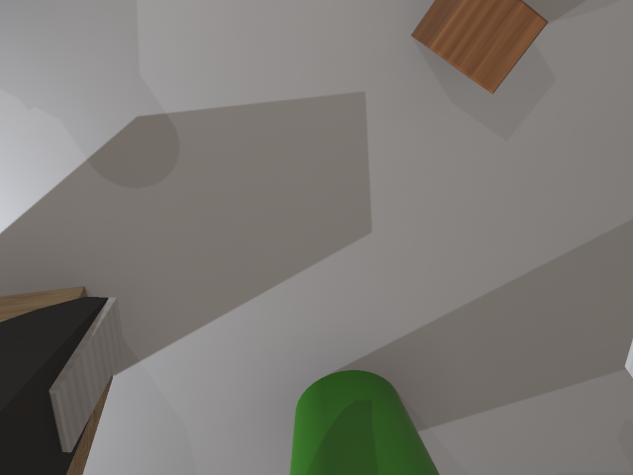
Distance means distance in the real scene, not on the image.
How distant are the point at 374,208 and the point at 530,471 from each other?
205 millimetres

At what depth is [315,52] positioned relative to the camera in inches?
9.39

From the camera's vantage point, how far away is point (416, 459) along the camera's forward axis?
257 mm

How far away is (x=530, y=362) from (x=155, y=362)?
19.6 centimetres

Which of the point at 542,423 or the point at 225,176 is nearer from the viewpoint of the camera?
the point at 225,176

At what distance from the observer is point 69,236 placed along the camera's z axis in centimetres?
26.4

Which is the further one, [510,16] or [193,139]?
[193,139]

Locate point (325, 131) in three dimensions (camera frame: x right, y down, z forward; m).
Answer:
(0.004, -0.045, 0.253)

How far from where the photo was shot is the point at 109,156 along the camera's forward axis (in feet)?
0.819

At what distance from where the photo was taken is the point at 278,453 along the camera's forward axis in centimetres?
33.5

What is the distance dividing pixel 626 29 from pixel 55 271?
0.869 feet

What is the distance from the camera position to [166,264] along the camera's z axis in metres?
0.275

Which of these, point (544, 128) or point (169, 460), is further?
point (169, 460)

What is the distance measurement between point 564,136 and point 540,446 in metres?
0.190

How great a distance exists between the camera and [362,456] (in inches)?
9.89

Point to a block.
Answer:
(480, 36)

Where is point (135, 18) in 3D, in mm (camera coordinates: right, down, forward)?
(-68, -82, 227)

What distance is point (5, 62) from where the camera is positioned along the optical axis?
0.229 meters
